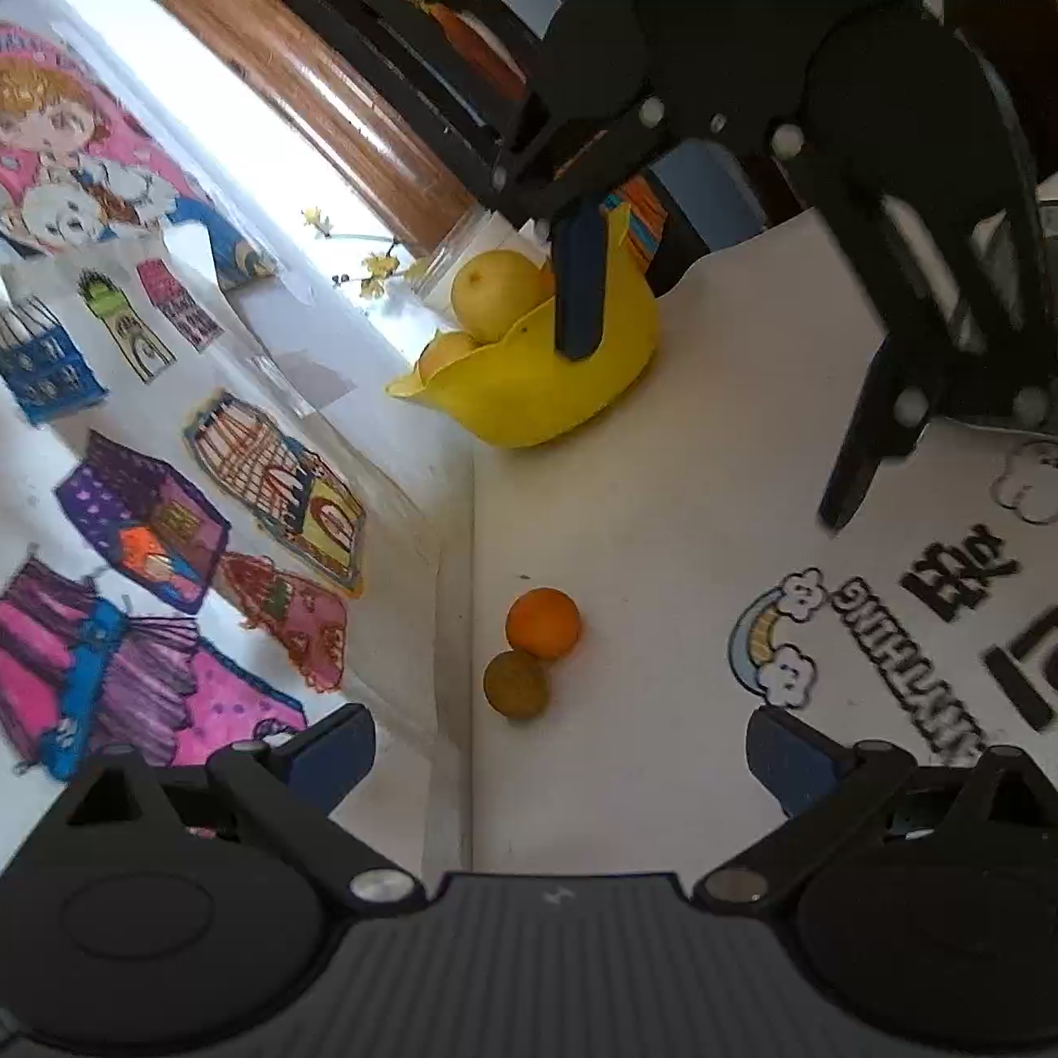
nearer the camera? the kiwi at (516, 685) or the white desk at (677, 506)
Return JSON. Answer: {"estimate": "kiwi"}
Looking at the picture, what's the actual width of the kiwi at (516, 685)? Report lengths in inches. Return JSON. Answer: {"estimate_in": 1.1}
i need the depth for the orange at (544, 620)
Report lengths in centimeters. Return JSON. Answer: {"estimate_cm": 25.8}
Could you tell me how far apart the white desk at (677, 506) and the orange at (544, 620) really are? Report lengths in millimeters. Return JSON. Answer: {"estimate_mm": 86}
